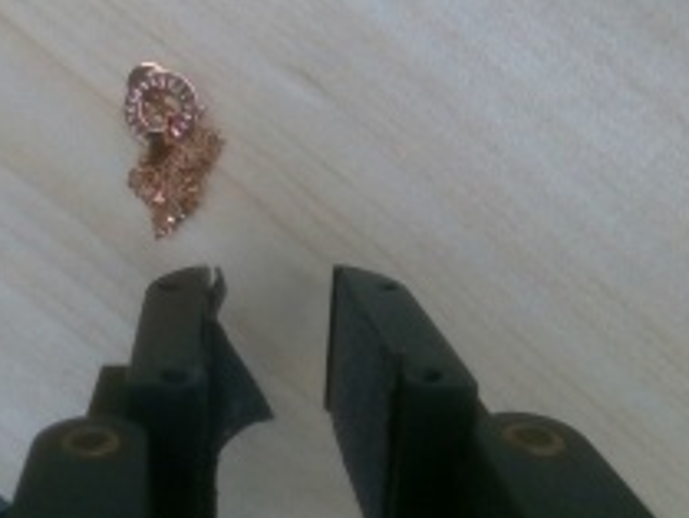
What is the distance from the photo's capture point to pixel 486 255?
129 mm

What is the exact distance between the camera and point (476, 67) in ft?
0.404

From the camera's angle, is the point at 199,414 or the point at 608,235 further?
the point at 608,235

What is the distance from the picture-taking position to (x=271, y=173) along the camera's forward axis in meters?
0.122

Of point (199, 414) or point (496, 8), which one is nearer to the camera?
point (199, 414)

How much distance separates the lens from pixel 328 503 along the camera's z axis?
13.5 cm

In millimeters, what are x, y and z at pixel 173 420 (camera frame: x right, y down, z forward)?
(-17, 16, 70)

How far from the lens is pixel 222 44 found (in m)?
0.117

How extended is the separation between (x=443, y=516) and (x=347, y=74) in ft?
0.238

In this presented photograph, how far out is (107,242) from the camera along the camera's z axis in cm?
12.1

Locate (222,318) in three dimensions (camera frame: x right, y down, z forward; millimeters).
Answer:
(-22, 11, 126)

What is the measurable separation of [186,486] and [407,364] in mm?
26

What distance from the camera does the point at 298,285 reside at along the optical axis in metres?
0.126

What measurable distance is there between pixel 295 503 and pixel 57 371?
51mm

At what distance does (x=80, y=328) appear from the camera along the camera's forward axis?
0.123 m

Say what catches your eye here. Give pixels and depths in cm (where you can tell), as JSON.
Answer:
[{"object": "small necklace", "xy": [169, 150]}, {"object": "bench", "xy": [578, 97], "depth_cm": 12.6}]

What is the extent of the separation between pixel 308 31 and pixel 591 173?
5.2 cm
